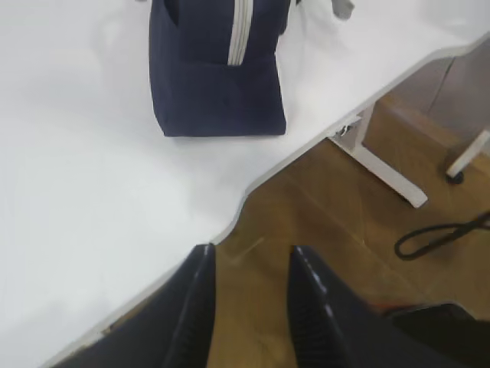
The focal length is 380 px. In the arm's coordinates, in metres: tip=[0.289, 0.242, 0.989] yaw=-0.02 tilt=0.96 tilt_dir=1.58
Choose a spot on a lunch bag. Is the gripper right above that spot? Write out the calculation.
Lunch bag: pixel (217, 84)
Where the gripper would land: (257, 366)
Gap right in the picture: about -0.039 m
Gap up in the picture: about 0.253 m
Picture right, in the arm's axes = (cos(yaw), sin(yaw)) = (cos(-0.02), sin(-0.02)) = (1.000, -0.020)
Picture up, in the arm's axes = (-sin(yaw), cos(yaw)) = (0.020, 1.000)
Move = gap right * picture right + gap up * picture up = -0.039 * (1.000, -0.020) + 0.253 * (0.020, 1.000) = (-0.034, 0.254) m
Goal = tip + move = (0.289, 0.242) + (-0.034, 0.254) = (0.255, 0.496) m
Length of the move = sqrt((-0.034)^2 + 0.254^2) = 0.256 m
Lined up (within 0.02 m)? 0.256 >= 0.02, so no
